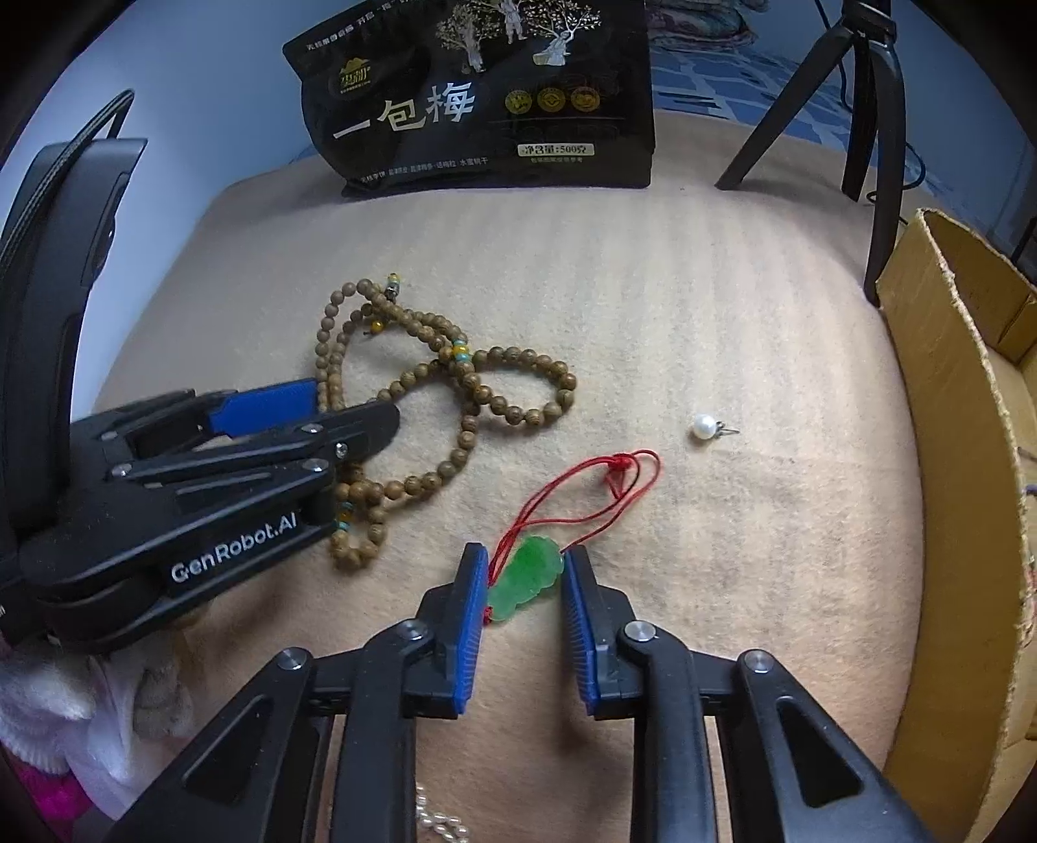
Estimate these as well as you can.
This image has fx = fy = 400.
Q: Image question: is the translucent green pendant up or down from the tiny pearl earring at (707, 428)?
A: down
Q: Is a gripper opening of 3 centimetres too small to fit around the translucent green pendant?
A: no
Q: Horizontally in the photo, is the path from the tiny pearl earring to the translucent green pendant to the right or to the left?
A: left
